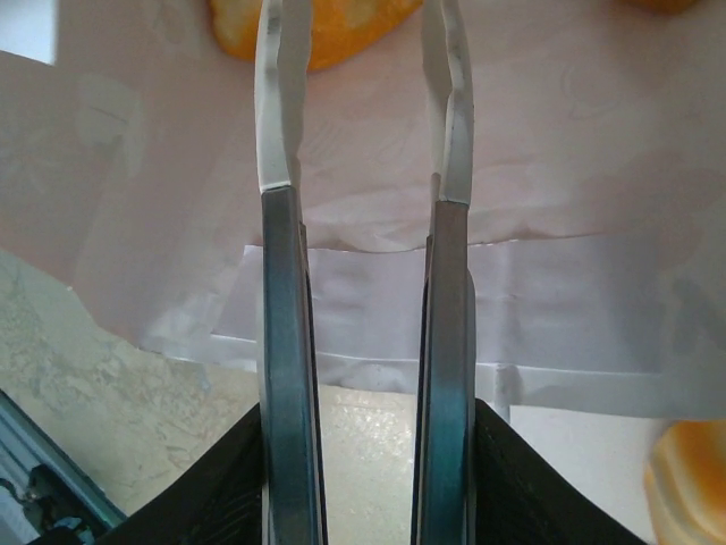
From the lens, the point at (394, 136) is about 10.8 in away.
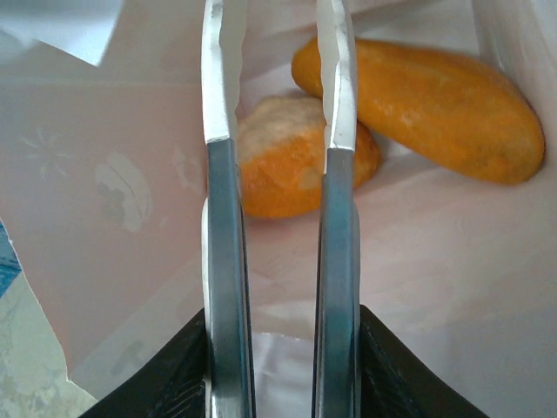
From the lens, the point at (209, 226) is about 3.2 in away.
